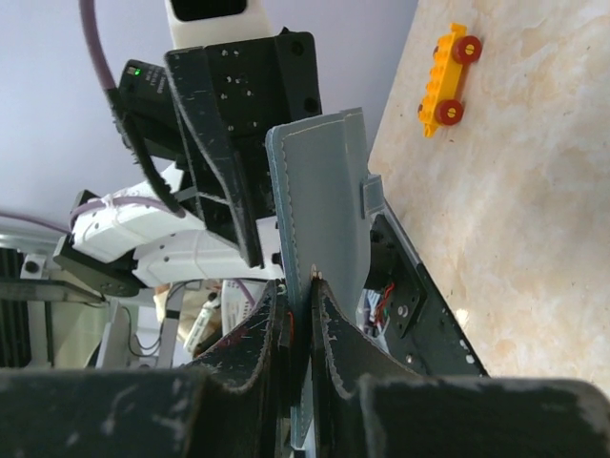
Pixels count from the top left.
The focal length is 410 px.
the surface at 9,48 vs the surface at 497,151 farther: the surface at 9,48
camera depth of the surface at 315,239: 143 millimeters
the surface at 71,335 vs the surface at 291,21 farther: the surface at 71,335
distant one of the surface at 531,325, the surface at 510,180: the surface at 510,180
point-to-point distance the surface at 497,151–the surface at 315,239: 292 millimeters
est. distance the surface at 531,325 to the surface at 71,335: 5082 millimeters
